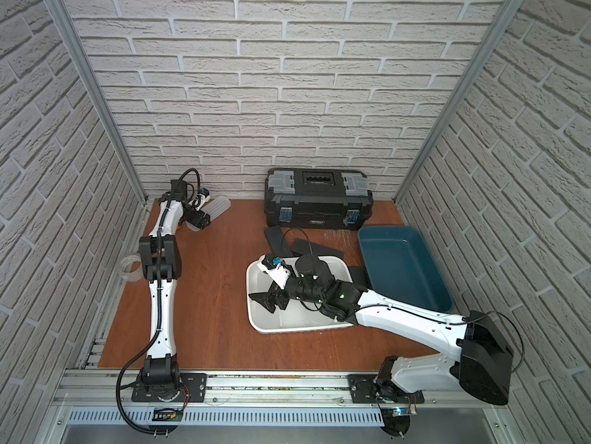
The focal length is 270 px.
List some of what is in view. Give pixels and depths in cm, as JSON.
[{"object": "black plastic toolbox", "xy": [295, 197], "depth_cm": 99.8}]
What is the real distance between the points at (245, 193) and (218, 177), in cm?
14.4
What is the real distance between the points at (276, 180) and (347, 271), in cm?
43.2
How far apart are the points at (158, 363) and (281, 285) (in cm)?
36.3
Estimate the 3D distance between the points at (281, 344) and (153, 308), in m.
0.404
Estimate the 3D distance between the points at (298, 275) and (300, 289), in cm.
7.8
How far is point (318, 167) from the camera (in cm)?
115.3
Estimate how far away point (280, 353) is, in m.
0.820
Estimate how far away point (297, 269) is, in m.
0.598
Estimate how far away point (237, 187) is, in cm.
123.2
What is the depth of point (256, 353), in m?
0.819
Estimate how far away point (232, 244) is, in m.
1.075
